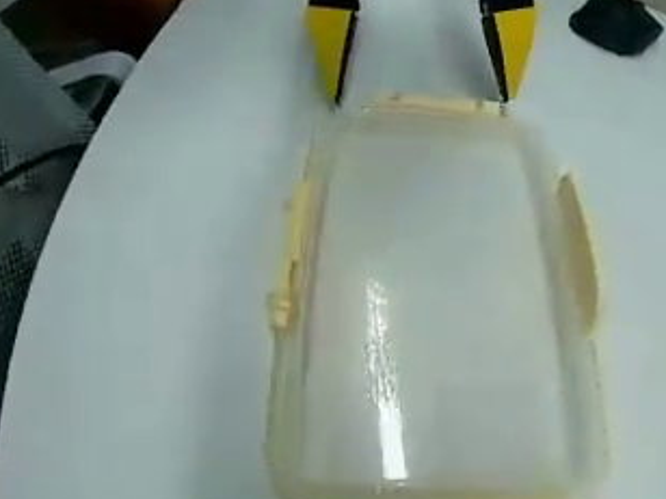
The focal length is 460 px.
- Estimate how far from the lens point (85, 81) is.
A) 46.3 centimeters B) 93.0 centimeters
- A
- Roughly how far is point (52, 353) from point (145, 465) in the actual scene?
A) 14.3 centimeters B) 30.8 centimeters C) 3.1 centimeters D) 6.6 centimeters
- D
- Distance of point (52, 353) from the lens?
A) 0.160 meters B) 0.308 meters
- A
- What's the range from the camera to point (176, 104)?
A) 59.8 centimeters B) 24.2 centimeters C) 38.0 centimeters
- B
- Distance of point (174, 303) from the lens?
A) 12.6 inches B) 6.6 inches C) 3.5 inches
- B
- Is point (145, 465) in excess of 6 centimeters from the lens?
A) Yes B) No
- A
